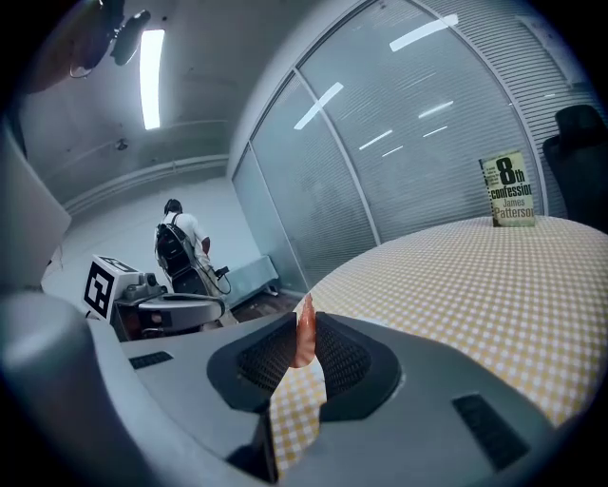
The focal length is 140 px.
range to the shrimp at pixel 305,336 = 4.1 in
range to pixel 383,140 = 27.4 in
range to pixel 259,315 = 79.8 in
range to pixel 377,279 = 16.7 in
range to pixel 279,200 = 64.2 in
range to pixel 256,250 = 103.4 in
